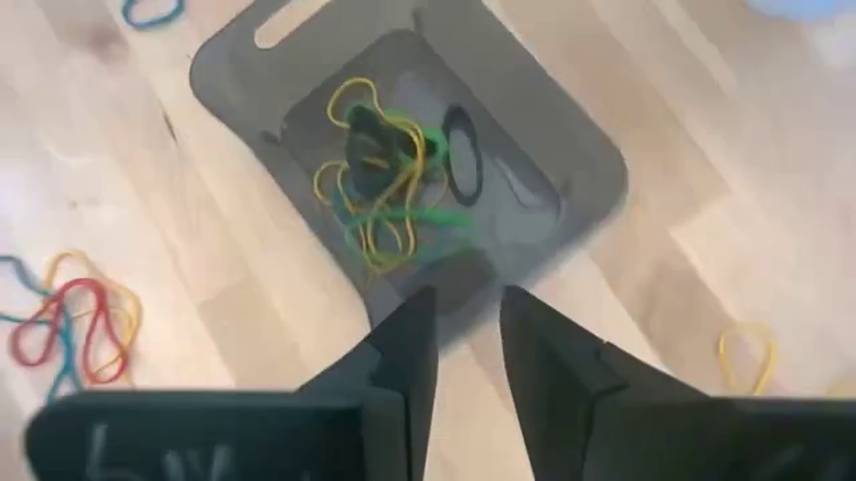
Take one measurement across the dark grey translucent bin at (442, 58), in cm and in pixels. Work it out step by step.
Real span ≈ 18.3 cm
Opposite edges: (301, 214), (517, 41)
Span in pixels = √((517 - 301)² + (214 - 41)²) = 277 px
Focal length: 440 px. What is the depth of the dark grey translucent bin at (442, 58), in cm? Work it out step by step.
Distance from the camera = focal length × real span / span in pixels = 440 × 18.3 / 277 = 29.1 cm
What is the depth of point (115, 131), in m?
0.309
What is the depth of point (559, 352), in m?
0.071
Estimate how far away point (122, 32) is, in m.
0.317
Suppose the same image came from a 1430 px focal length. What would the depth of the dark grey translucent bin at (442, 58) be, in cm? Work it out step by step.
Distance from the camera = focal length × real span / span in pixels = 1430 × 18.3 / 277 = 94.5 cm
